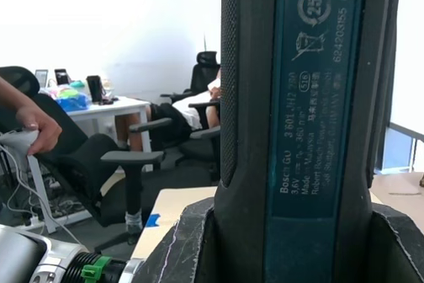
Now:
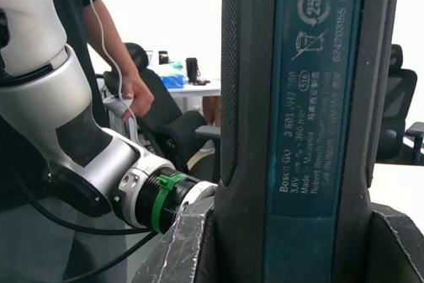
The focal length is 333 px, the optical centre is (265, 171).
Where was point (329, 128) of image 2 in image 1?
moved
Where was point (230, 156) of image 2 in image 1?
on the gripper
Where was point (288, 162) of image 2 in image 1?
moved
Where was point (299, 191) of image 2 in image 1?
moved
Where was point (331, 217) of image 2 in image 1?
on the gripper
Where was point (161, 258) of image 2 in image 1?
on the gripper
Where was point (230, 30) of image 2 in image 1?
on the gripper
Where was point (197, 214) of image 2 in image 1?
on the gripper
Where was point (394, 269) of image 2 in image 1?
on the gripper
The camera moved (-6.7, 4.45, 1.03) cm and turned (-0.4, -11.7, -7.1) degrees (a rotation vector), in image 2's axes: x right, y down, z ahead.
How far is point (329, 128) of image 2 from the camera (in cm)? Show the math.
In image 1: it moved, so can't triangulate
Depth ≈ 6.3 cm
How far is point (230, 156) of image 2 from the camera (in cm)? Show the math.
In image 1: it moves with the camera, so can't triangulate
Depth ≈ 6.9 cm
